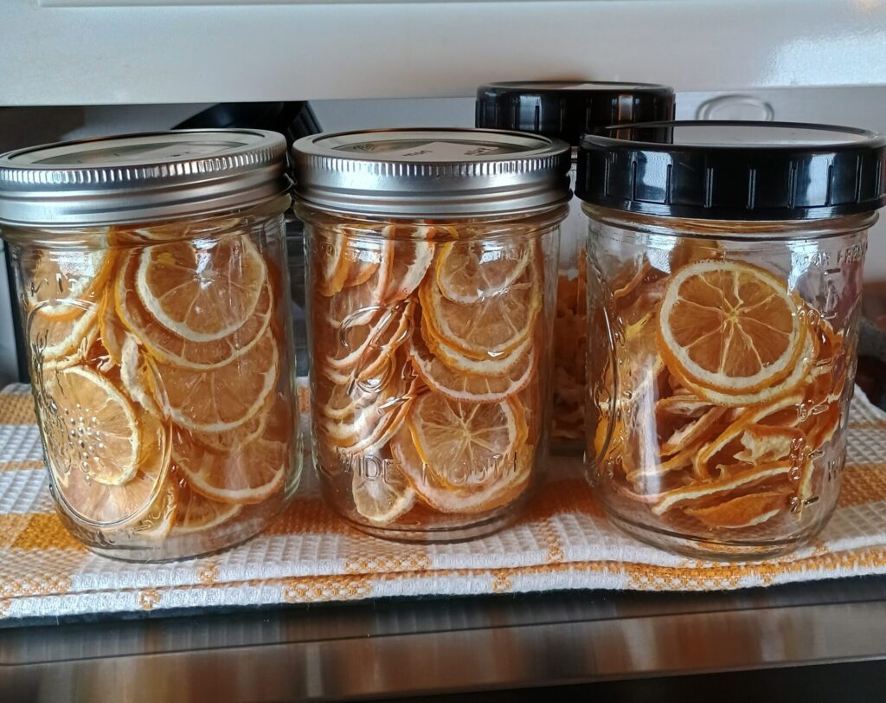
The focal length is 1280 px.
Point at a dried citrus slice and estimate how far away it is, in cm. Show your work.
Position in the image: (180, 344)
Edges: (116, 310), (254, 342)
Size in pixels = √((254 − 116)² + (342 − 310)²) = 142 px
True size ≈ 4.6 cm
Distance = focal length × true size ÷ size in pixels = 1280 × 4.6 ÷ 142 = 41.5 cm
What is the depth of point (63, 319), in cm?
41.4
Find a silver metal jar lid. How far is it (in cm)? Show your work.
Position in the image: (431, 171)
Edges: (295, 171), (566, 174)
Size in pixels = √((566 − 295)² + (174 − 171)²) = 271 px
True size ≈ 8.8 cm
Distance = focal length × true size ÷ size in pixels = 1280 × 8.8 ÷ 271 = 41.6 cm
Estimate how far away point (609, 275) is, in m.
0.445
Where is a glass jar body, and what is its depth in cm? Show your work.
Position in the image: (721, 376)
Edges: (712, 557), (728, 222)
Size in pixels = √((728 − 712)² + (557 − 222)²) = 335 px
True size ≈ 11.1 cm
Distance = focal length × true size ÷ size in pixels = 1280 × 11.1 ÷ 335 = 42.4 cm
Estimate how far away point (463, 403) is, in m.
0.431
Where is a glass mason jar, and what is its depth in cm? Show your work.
Position in the image: (432, 325)
Edges: (428, 538), (432, 133)
Size in pixels = √((432 − 428)² + (538 − 133)²) = 405 px
True size ≈ 13.6 cm
Distance = focal length × true size ÷ size in pixels = 1280 × 13.6 ÷ 405 = 43.0 cm
